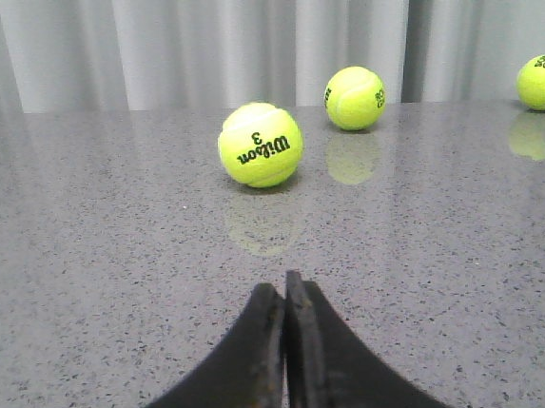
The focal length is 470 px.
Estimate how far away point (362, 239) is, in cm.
30.5
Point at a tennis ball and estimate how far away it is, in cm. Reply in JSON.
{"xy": [355, 99], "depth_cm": 47.9}
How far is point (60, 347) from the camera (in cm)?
22.0
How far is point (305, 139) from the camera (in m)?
0.51
